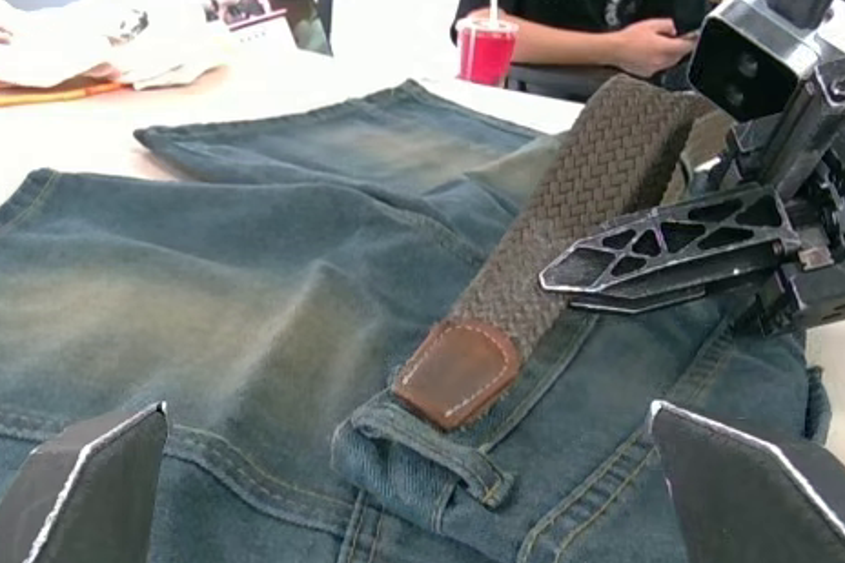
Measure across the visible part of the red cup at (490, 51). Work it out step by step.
Physical size ≈ 7.9 cm
Edges: (459, 51), (512, 51)
Size in the image = 512 - 459 = 53 px
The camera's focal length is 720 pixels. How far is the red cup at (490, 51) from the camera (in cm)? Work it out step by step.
Distance = focal length * physical size / size in the image = 720 * 7.9 / 53 = 107.3 cm
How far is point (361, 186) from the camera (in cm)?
38.4
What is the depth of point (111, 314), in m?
0.295
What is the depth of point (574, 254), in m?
0.250
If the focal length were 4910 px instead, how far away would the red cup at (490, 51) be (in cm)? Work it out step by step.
Distance = focal length * physical size / size in the image = 4910 * 7.9 / 53 = 731.9 cm
